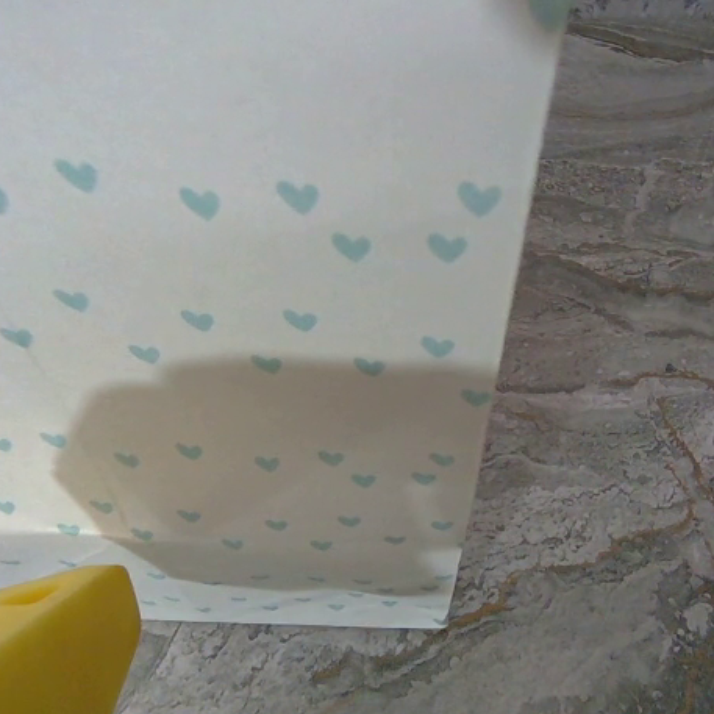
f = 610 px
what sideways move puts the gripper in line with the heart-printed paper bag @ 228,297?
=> 21 millimetres to the left.
